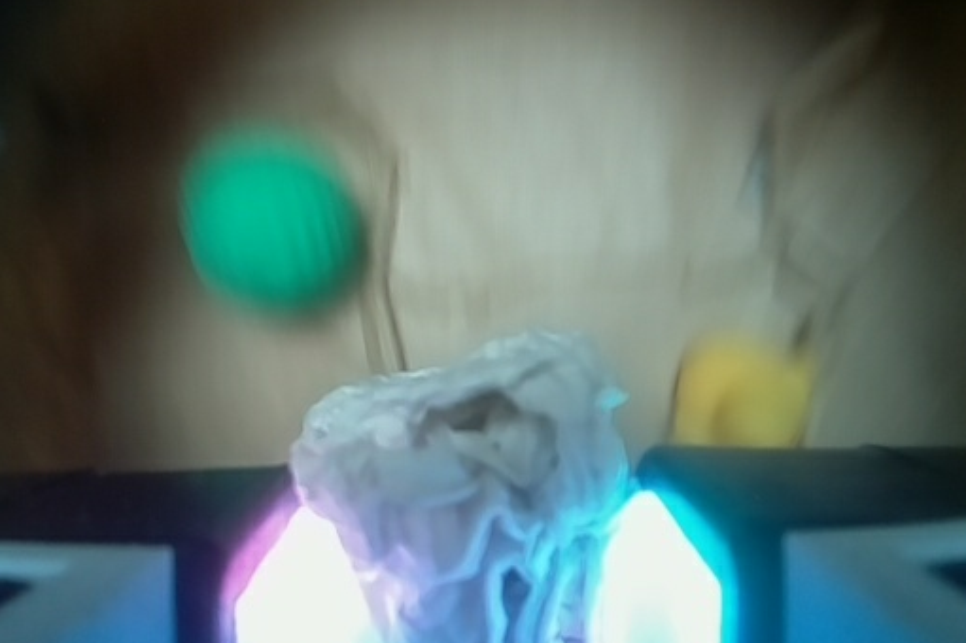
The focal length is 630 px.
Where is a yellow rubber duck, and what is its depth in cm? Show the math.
Pixel: (741, 392)
Opposite edges: (676, 388), (812, 394)
Size in the image = √((812 − 676)² + (394 − 388)²) = 136 px
True size ≈ 3.1 cm
Distance = focal length × true size ÷ size in the image = 630 × 3.1 ÷ 136 = 14.4 cm
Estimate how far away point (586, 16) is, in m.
0.160
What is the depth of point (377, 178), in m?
0.166
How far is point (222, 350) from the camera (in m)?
0.168
